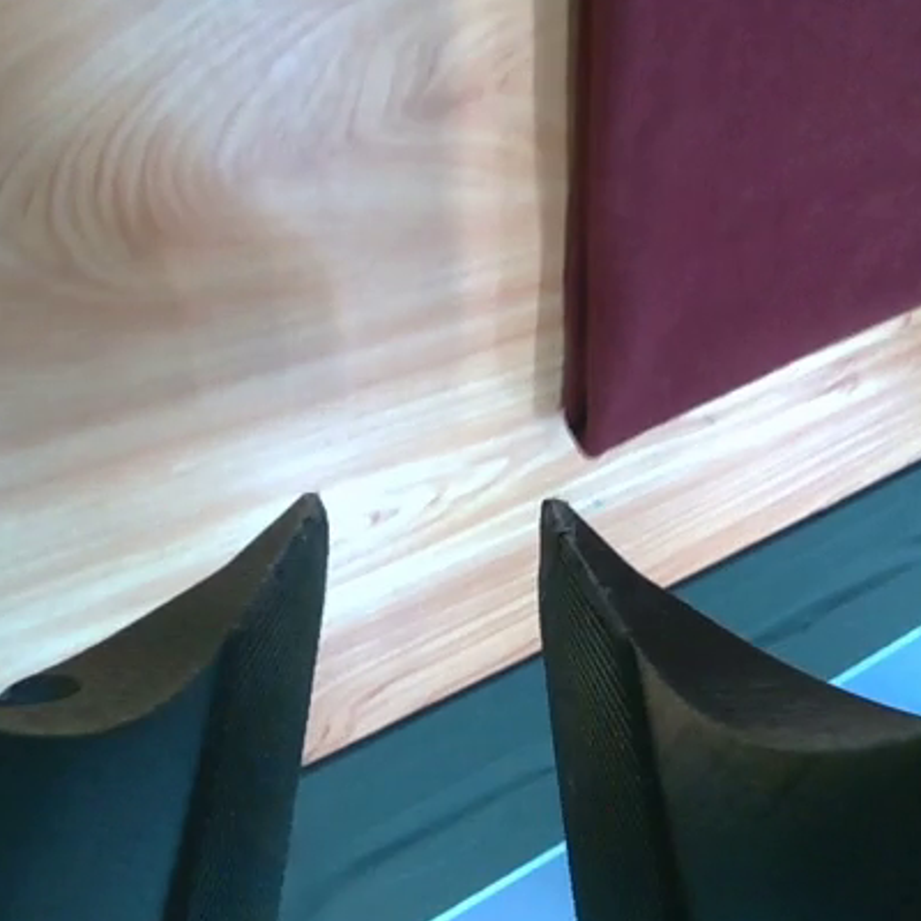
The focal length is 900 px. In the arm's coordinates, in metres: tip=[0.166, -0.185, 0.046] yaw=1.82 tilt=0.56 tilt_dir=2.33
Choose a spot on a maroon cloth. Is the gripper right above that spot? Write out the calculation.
Maroon cloth: pixel (869, 56)
Spot straight below the gripper: (331, 396)
Error right in the picture ≈ 0.131 m
Error up in the picture ≈ 0.052 m
Picture right, in the arm's axes = (cos(yaw), sin(yaw)) = (cos(1.82), sin(1.82)) = (-0.247, 0.969)
Picture up, in the arm's axes = (-sin(yaw), cos(yaw)) = (-0.969, -0.247)
Move = error right · picture right + error up · picture up = 0.131 · (-0.247, 0.969) + 0.052 · (-0.969, -0.247) = (-0.083, 0.114) m
Target = tip + move = (0.166, -0.185) + (-0.083, 0.114) = (0.083, -0.071) m
Distance to move = √((-0.083)² + 0.114²) = 0.141 m
Lined up (within 0.02 m)? 0.141 ≥ 0.02, so no
